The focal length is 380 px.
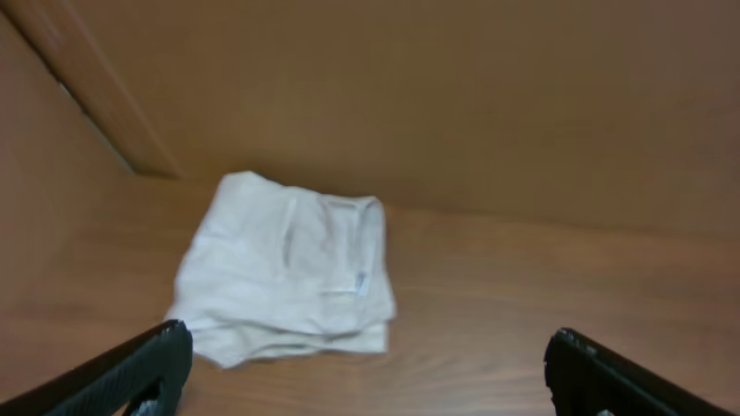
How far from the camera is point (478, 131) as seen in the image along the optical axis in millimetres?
497

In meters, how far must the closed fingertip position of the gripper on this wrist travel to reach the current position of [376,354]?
0.415

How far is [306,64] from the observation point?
0.451 m

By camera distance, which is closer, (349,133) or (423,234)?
(349,133)

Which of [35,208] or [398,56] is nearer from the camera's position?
[398,56]

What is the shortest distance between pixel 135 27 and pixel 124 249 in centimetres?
32.8

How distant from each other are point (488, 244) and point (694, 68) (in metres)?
0.329

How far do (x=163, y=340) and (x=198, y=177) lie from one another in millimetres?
644

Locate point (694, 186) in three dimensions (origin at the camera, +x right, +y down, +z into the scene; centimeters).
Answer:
(45.7, -3.3, 52.5)

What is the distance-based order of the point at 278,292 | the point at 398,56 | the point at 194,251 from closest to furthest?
the point at 398,56, the point at 278,292, the point at 194,251

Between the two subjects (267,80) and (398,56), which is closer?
(398,56)

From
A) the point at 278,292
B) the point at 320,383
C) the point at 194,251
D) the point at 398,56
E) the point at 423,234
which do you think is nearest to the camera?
the point at 398,56

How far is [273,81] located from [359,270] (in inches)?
10.93

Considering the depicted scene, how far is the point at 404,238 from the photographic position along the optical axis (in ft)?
1.978

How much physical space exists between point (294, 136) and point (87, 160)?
1.151ft

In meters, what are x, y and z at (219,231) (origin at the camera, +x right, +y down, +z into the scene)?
(-0.220, 0.032, 0.545)

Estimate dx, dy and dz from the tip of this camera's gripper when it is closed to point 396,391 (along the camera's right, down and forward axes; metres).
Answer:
(0.032, 0.186, 0.358)

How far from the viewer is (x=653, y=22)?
1.198 ft

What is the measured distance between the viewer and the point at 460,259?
1.897 feet

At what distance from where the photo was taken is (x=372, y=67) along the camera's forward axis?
0.442 m

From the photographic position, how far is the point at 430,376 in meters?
0.466

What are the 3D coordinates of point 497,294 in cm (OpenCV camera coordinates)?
(18.3, 12.2, 54.1)

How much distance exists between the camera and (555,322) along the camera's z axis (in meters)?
0.513

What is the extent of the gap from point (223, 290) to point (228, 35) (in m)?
0.310

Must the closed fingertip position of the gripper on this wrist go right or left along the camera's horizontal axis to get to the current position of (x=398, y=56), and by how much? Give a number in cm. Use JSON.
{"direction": "right", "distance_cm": 3.3}

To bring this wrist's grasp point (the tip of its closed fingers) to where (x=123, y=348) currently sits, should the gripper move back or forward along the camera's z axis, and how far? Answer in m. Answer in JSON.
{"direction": "back", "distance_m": 0.021}

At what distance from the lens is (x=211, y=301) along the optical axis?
466mm
